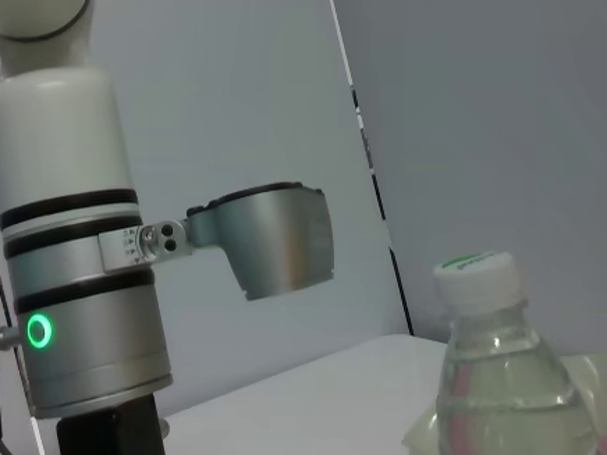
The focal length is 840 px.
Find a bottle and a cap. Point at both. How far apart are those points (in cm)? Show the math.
Bottle: at (515, 425), depth ≈ 31.7 cm
Cap: at (475, 283), depth ≈ 31.7 cm
Gap across the image ≈ 5.5 cm
Depth gap = 31.7 − 31.7 = 0.0 cm
Total distance = √(gap across the image² + depth gap²) = √(5.5² + 0.0²) = 5.5 cm
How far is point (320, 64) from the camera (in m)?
0.91
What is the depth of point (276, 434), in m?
0.70
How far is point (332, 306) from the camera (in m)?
0.91
